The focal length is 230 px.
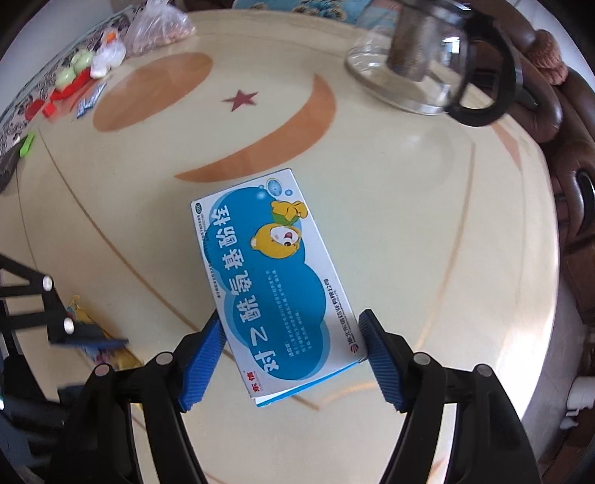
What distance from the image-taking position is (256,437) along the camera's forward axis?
111 millimetres

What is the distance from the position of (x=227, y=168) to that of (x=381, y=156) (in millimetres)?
130

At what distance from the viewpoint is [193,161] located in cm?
17.6

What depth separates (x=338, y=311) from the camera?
10.2 cm

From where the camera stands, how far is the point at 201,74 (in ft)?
0.74

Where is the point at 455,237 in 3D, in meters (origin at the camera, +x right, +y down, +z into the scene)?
(0.134, -0.005, 0.165)

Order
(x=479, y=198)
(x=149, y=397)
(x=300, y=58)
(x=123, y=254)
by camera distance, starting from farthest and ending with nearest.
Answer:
1. (x=300, y=58)
2. (x=479, y=198)
3. (x=123, y=254)
4. (x=149, y=397)

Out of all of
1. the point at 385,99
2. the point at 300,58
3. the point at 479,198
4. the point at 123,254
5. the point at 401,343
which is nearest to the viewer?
the point at 401,343

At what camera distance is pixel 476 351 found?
133mm

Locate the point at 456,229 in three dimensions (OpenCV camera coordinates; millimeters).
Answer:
(137, -13, 167)

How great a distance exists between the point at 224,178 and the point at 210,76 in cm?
17.8

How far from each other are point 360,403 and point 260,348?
8.7 centimetres

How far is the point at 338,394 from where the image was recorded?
0.407ft

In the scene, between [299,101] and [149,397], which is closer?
[149,397]

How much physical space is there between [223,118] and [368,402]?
10.38 inches

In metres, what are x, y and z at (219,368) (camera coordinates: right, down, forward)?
(-0.049, 0.079, 0.126)

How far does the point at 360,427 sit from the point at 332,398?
0.03 metres

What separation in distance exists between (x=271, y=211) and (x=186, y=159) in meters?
0.12

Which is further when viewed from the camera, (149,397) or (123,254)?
(123,254)

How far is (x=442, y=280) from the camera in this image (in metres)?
0.15

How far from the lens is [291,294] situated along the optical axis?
104 millimetres

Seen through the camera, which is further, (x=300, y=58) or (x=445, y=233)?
(x=300, y=58)

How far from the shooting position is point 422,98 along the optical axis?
0.616 feet
